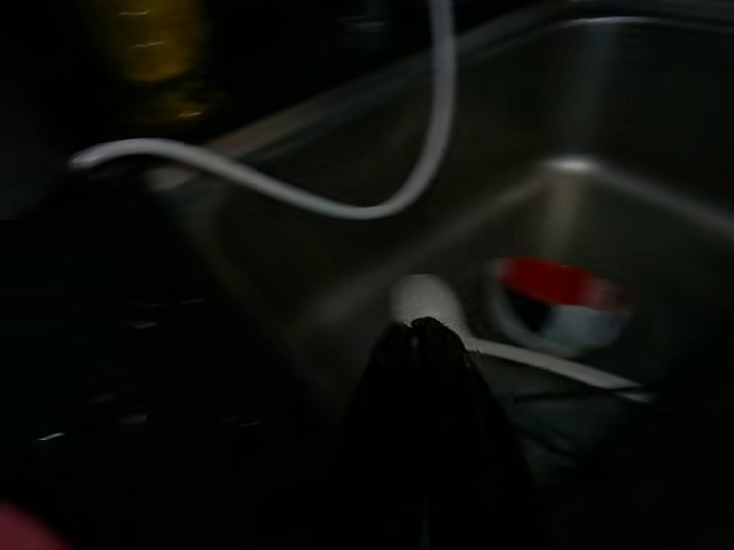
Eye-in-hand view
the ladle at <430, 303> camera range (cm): 43.8
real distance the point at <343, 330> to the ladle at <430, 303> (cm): 8.6
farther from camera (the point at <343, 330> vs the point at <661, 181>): point at <661, 181>
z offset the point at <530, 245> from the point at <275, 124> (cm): 16.2
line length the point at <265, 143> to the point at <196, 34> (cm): 9.0
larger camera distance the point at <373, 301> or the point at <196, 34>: point at <373, 301>
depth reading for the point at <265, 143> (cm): 36.3
